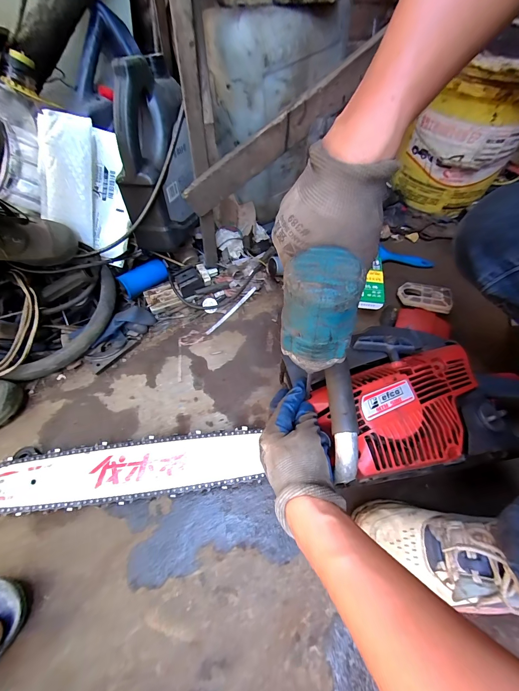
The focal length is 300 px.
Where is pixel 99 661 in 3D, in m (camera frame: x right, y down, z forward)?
(-0.184, 0.364, 0.348)

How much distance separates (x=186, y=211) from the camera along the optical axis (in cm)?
59.2

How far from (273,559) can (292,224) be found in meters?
0.412

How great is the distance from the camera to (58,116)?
0.466 metres

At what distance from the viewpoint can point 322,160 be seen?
8.95 inches

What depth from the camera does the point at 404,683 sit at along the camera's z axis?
16.4cm

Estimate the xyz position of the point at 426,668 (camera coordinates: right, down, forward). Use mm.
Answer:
(88, 171, 160)

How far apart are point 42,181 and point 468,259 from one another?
0.664 m

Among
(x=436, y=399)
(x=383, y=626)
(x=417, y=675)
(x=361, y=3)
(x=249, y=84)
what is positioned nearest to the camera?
(x=417, y=675)

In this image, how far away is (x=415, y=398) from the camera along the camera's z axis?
33.7 cm

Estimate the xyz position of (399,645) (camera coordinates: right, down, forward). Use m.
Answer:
(0.081, 0.172, 0.174)

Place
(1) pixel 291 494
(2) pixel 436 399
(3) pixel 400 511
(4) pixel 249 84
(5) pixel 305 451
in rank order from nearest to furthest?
1. (1) pixel 291 494
2. (5) pixel 305 451
3. (2) pixel 436 399
4. (3) pixel 400 511
5. (4) pixel 249 84

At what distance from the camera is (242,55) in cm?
44.0

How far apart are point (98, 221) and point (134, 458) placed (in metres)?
0.447

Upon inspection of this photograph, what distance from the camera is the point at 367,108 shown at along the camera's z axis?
0.213 m

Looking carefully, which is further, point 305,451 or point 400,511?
point 400,511

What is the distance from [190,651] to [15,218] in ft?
2.107

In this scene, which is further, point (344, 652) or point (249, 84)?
point (249, 84)

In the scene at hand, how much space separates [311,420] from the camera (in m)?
0.332

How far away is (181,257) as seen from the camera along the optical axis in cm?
65.0

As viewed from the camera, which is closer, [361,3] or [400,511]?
[400,511]

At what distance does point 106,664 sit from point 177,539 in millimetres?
136

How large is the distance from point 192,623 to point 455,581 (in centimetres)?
30.8
